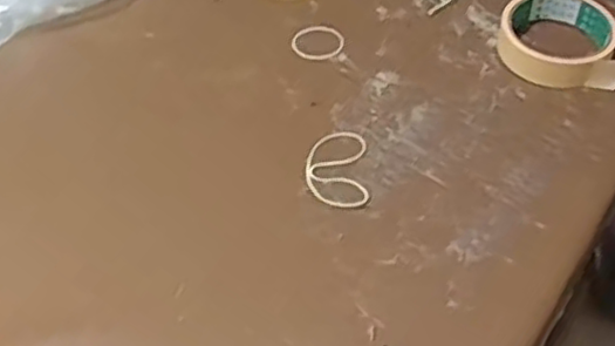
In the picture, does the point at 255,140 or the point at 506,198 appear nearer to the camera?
the point at 506,198

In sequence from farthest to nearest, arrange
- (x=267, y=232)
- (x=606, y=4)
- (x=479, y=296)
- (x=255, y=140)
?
(x=606, y=4) → (x=255, y=140) → (x=267, y=232) → (x=479, y=296)

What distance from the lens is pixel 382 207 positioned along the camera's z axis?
20.54 inches

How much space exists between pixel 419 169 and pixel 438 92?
3.08 inches

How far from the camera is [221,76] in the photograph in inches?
24.57

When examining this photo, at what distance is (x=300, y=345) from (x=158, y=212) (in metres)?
0.144

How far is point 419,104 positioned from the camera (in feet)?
1.906

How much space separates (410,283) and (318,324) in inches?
2.52

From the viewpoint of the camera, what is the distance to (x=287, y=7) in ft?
2.219

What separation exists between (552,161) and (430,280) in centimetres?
13.9

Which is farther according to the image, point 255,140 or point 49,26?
point 49,26

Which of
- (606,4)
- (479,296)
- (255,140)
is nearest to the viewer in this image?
(479,296)

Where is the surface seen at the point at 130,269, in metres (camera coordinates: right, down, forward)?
(-0.111, 0.061, 0.503)

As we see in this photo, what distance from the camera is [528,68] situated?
59.1 cm

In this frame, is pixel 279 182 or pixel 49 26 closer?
pixel 279 182

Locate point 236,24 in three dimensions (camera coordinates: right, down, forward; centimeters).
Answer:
(-5.8, -12.4, 66.4)

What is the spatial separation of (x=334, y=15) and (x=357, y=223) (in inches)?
8.58

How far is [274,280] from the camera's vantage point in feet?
1.614

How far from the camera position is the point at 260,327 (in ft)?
1.519

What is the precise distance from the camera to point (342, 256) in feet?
1.633

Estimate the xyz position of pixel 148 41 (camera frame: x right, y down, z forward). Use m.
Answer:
(-0.127, -0.106, 0.651)

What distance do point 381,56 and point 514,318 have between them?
25.3 cm

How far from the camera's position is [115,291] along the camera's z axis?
0.493m
